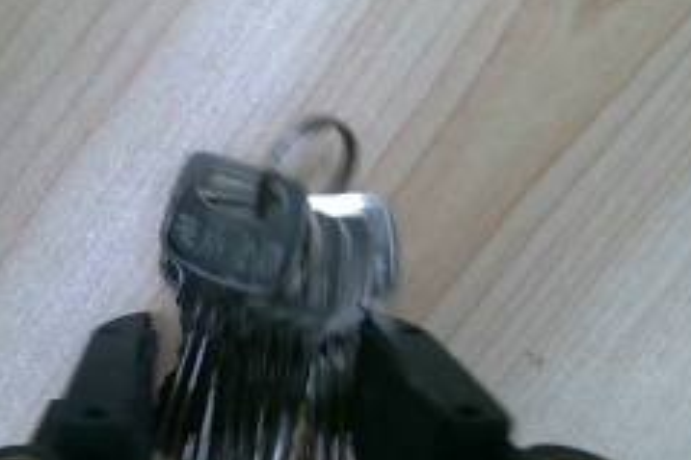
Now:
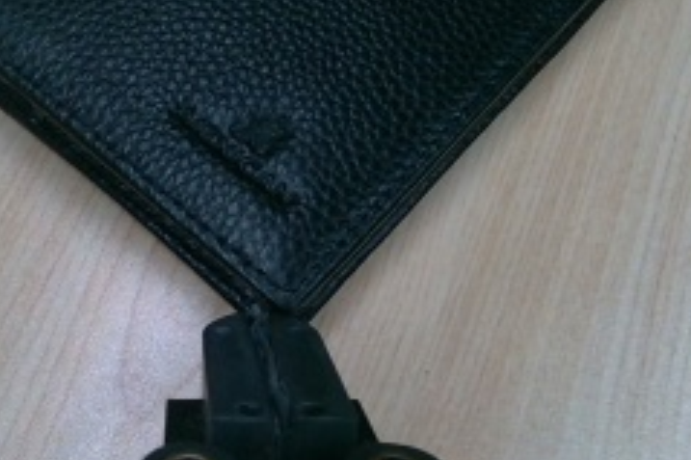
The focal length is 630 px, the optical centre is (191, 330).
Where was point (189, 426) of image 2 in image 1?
on the gripper
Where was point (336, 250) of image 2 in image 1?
moved
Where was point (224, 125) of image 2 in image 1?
out of view
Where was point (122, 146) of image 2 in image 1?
out of view
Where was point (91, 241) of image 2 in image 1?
out of view
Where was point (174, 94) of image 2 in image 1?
out of view
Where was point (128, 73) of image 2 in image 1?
out of view
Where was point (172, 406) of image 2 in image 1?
on the gripper
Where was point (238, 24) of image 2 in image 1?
out of view
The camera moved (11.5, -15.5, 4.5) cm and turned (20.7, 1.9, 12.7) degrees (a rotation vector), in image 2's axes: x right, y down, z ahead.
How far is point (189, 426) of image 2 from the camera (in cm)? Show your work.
In image 1: it moves with the camera, so can't triangulate
Depth ~ 8.7 cm
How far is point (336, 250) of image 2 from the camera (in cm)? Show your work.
In image 1: it moved, so can't triangulate
Depth ~ 10.6 cm
